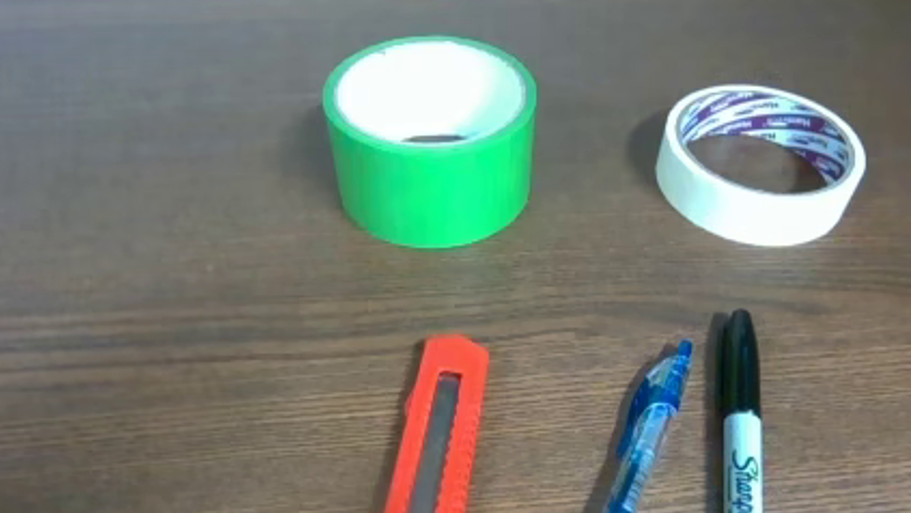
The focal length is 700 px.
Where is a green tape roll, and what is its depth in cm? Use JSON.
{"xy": [431, 93], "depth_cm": 33.6}
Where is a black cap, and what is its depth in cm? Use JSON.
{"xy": [737, 397], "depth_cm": 24.6}
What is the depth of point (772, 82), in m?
0.40
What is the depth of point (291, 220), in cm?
31.4
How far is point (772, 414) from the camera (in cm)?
25.4
